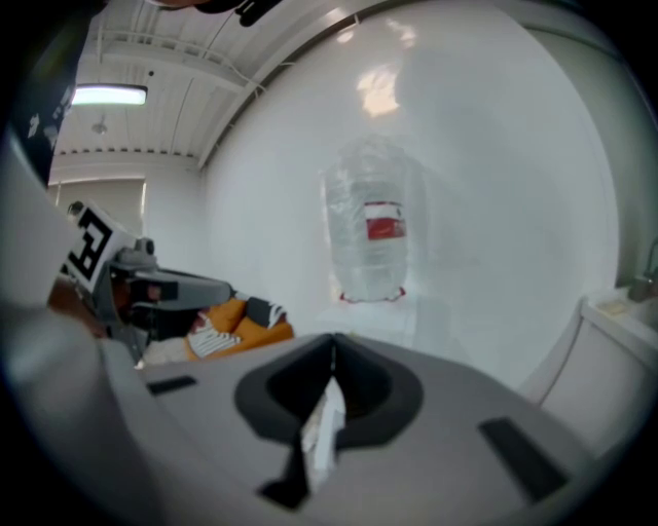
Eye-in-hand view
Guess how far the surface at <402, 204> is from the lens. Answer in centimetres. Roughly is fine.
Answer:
around 42cm
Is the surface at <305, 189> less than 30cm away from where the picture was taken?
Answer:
no
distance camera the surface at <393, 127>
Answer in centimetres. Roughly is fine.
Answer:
around 52cm
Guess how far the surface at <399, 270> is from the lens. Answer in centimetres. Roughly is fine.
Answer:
around 43cm
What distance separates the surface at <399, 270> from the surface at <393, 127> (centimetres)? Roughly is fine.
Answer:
around 60cm
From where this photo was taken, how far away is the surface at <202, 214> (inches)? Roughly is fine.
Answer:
around 90in
